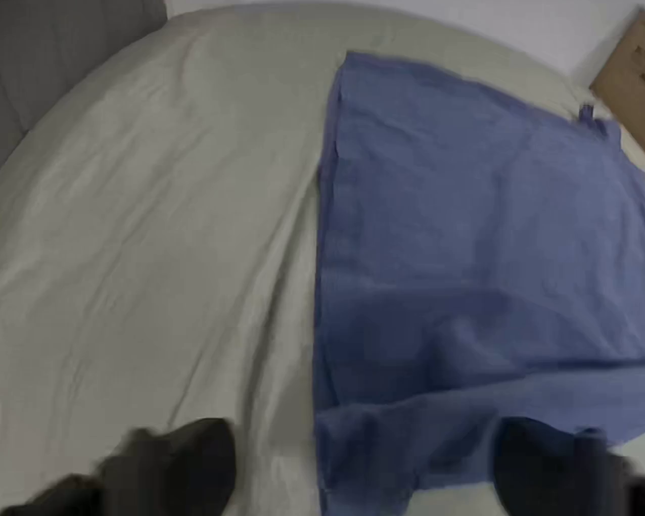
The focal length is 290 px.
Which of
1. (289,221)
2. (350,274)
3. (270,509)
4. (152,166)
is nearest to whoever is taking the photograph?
(270,509)

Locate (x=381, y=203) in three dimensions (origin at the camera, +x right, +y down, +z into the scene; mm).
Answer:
(38, -36, 184)

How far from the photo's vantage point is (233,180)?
7.52 inches

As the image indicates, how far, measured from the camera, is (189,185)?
189 mm

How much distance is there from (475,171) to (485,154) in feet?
0.112

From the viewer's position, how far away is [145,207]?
178 mm

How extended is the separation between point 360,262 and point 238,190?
0.095 metres

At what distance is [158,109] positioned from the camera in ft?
0.815

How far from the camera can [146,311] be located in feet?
0.462

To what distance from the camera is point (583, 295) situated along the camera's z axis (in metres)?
0.159

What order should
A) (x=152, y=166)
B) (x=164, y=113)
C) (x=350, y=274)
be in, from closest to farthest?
(x=350, y=274)
(x=152, y=166)
(x=164, y=113)

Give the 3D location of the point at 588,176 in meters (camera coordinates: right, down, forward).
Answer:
(0.308, -0.113, 0.235)

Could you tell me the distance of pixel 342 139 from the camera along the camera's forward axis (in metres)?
0.217

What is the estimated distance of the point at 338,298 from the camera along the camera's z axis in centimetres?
14.4

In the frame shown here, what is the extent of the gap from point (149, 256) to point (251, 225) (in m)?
0.067

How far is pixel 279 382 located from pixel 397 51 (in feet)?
1.530

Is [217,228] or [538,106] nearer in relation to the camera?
[217,228]

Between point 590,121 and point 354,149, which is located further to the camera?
point 590,121

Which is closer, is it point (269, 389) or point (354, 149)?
point (269, 389)

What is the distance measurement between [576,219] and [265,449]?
1.019 feet

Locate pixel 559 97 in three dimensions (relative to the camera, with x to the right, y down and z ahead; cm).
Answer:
(48.1, -37.1, 41.2)

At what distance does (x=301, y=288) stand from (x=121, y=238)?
0.423 ft

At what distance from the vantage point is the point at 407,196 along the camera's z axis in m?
0.188
